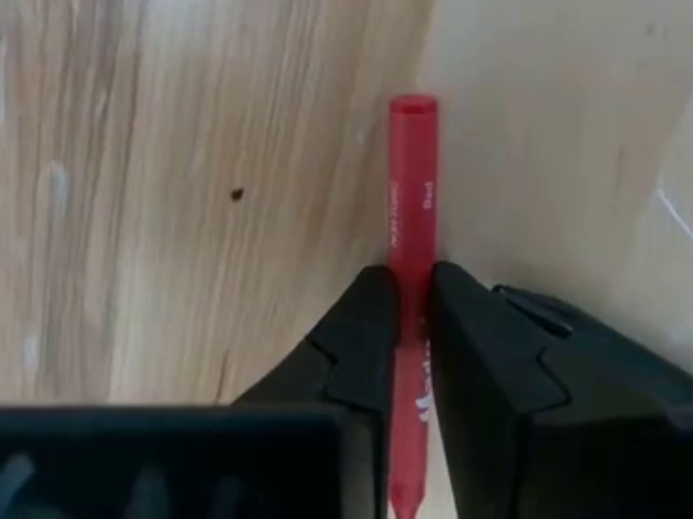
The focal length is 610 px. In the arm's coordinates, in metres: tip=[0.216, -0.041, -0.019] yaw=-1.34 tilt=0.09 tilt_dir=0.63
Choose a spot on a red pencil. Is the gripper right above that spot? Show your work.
Red pencil: at (412, 182)
Spot straight below the gripper: (416, 293)
Error right in the picture ≈ -0.002 m
Error up in the picture ≈ 0.024 m
Picture right, in the arm's axes = (cos(yaw), sin(yaw)) = (cos(-1.34), sin(-1.34)) = (0.229, -0.973)
Picture up, in the arm's axes = (-sin(yaw), cos(yaw)) = (0.973, 0.229)
Move = error right × picture right + error up × picture up = -0.002 × (0.229, -0.973) + 0.024 × (0.973, 0.229) = (0.023, 0.007) m
New position = tip + move = (0.216, -0.041) + (0.023, 0.007) = (0.239, -0.034) m
Length of the move = √(0.023² + 0.007²) = 0.024 m
Lined up (within 0.02 m)? 0.024 ≥ 0.02, so no
